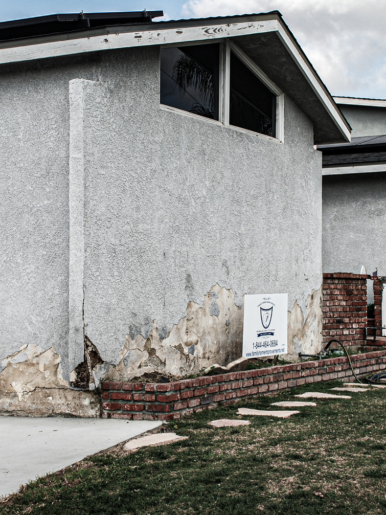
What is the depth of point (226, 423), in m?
5.531
